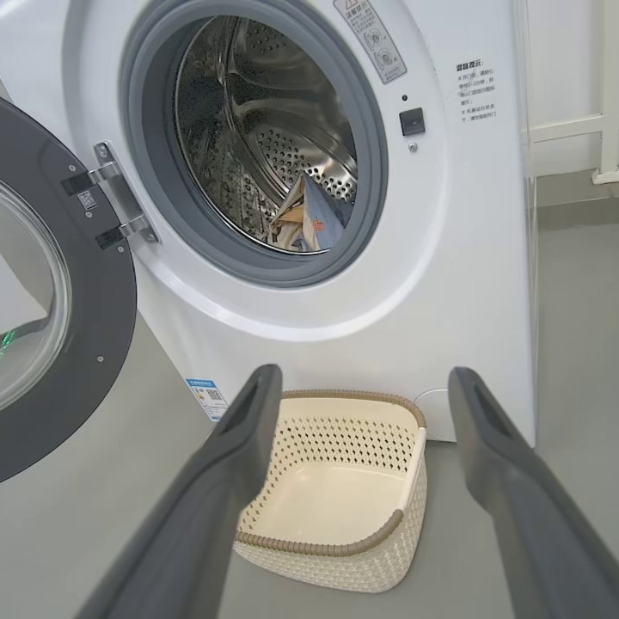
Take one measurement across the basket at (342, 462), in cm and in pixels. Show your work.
Physical span ≈ 21.3 cm
Edge pixels: (317, 583), (358, 391)
Apparent span = √((358 - 317)² + (583 - 391)²) = 196 px
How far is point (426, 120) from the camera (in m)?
0.365
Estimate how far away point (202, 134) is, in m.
0.666
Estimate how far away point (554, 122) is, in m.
0.864
